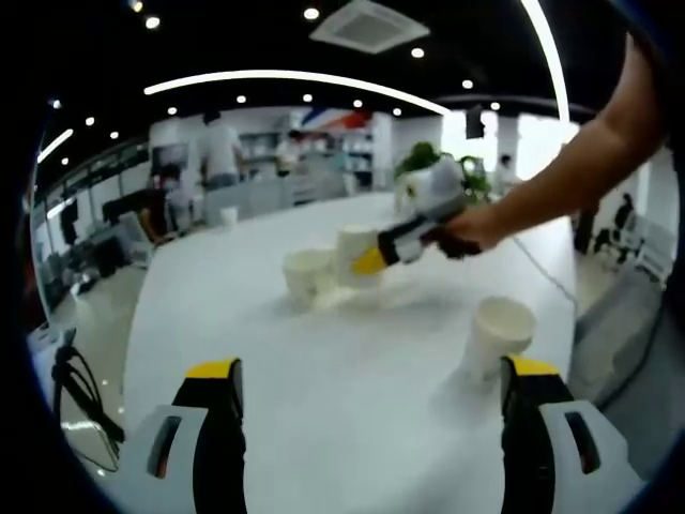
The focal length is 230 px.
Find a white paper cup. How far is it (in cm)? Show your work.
Position in the image: (307, 268)
Opposite edges: (306, 249), (310, 306)
Apparent span = √((310 − 306)² + (306 − 249)²) = 57 px
True span ≈ 9.5 cm
Distance = focal length × true span ÷ apparent span = 230 × 9.5 ÷ 57 = 38.3 cm
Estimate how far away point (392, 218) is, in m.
0.861
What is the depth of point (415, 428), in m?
0.182
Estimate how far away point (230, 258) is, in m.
0.561
